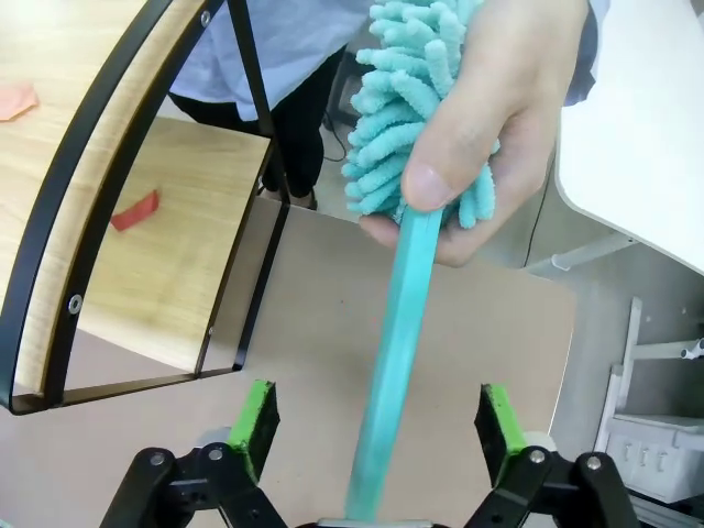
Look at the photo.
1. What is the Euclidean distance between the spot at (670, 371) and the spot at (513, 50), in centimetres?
201.7
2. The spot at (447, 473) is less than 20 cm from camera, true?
no
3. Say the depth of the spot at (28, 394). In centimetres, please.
9.9
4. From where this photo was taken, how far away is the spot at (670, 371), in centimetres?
140.1
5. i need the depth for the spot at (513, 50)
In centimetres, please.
10.9
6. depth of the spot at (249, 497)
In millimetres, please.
77
